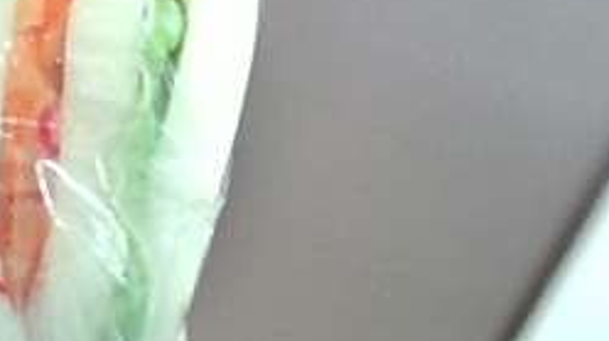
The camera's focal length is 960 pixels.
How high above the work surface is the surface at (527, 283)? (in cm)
0.0
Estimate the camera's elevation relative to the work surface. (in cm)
48.5
